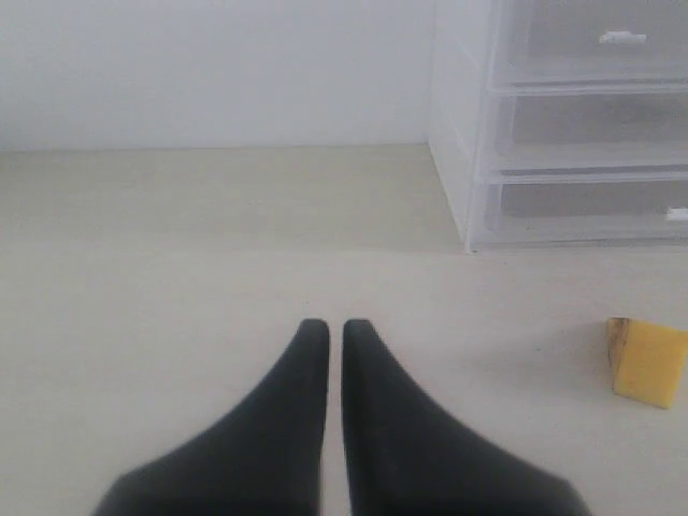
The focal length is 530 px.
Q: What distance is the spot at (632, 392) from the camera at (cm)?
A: 33.4 centimeters
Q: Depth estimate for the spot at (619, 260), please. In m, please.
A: 0.459 meters
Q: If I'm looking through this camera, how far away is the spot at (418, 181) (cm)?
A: 60.0 centimeters
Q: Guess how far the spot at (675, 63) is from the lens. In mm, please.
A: 397 millimeters
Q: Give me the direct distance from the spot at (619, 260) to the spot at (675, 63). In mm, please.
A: 162 millimeters
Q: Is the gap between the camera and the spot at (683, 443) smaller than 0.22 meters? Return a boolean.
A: false
